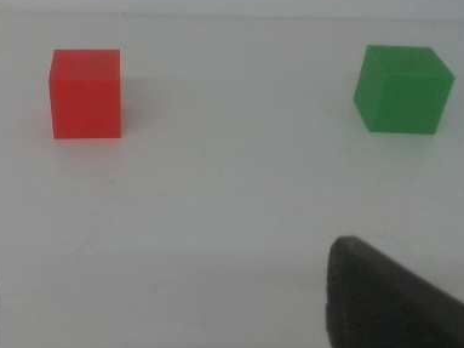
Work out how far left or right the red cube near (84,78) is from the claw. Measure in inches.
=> From here, 1.9 inches left.
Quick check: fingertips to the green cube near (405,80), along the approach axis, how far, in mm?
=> 283 millimetres along the approach axis.
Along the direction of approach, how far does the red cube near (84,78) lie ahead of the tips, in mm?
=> Still 276 millimetres.
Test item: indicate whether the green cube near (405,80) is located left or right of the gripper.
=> Right, as far as I can tell.
